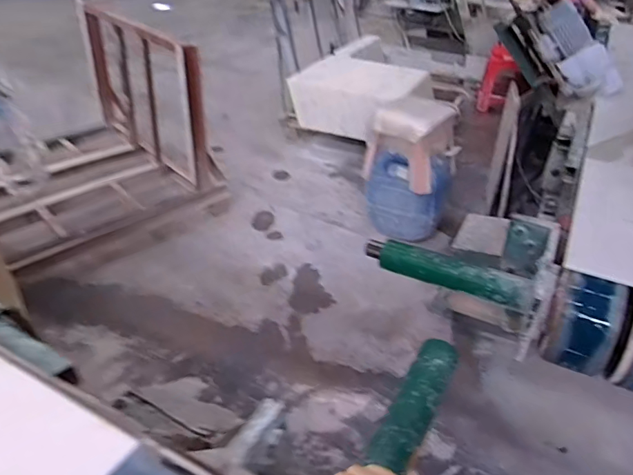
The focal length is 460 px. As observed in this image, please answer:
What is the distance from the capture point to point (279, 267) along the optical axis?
2151 mm

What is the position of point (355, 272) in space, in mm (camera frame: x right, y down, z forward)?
(187, 162, 2108)

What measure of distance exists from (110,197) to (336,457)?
5.318ft

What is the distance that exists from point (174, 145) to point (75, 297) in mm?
908

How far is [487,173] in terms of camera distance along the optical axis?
8.691 ft

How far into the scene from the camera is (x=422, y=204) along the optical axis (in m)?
2.157

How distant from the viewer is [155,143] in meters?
2.628

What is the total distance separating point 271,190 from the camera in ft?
8.928

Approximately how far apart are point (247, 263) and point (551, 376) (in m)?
1.356

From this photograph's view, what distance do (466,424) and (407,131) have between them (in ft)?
3.993

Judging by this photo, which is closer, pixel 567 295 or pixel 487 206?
pixel 567 295

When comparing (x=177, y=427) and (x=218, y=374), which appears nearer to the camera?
(x=177, y=427)

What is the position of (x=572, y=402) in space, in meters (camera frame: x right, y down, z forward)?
(0.886, 0.572, 1.462)

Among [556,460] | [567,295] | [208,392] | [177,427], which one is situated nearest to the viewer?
[567,295]

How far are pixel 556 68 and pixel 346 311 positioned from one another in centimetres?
148.1

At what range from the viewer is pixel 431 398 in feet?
2.753

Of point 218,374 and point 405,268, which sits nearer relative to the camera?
point 405,268

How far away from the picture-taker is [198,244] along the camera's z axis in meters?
2.234

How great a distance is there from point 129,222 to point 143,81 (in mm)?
763

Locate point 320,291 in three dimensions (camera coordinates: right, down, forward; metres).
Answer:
(0.028, 0.238, 2.051)

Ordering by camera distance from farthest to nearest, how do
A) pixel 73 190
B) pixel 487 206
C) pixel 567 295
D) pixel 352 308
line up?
pixel 487 206
pixel 73 190
pixel 352 308
pixel 567 295

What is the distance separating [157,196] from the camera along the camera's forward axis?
259.5cm

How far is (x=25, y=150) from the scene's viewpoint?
4.707 feet
